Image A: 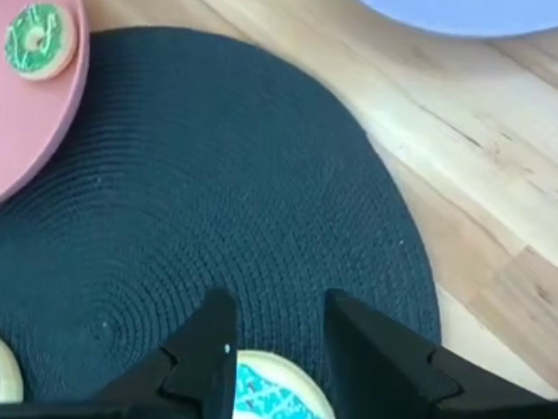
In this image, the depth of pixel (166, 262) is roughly 0.26 m.
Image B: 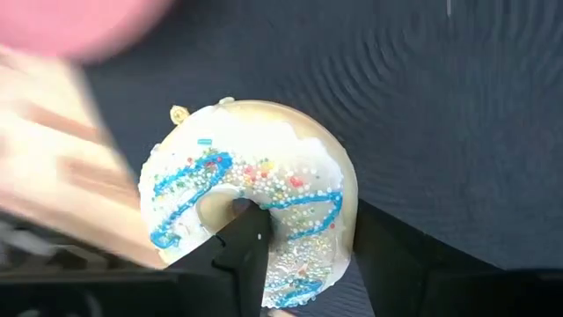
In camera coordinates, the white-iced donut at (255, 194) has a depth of 0.09 m.
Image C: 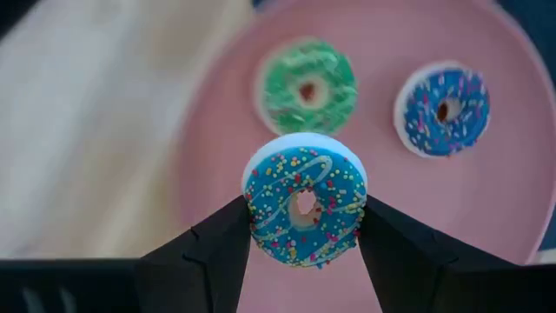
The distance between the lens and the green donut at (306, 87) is 0.13 m.
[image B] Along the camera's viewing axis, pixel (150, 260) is 0.23 m out.
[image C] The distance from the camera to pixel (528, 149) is 0.15 m.
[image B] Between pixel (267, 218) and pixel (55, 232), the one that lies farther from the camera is pixel (55, 232).
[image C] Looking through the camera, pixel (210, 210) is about 0.14 m away.
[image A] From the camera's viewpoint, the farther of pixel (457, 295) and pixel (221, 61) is pixel (221, 61).
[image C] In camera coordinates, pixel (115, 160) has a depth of 0.15 m.
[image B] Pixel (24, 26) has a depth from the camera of 0.14 m.
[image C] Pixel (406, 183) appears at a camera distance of 0.16 m.
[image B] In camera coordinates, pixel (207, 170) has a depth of 0.09 m.
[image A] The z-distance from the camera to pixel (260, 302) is 0.24 m.
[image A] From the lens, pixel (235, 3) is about 0.28 m away.
